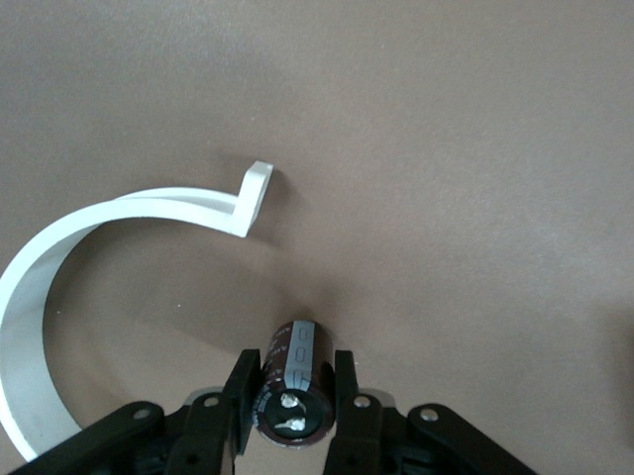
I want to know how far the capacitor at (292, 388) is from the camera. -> 129 mm
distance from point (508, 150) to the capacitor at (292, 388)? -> 122 mm
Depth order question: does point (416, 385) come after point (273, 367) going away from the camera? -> yes
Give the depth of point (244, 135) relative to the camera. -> 154 mm
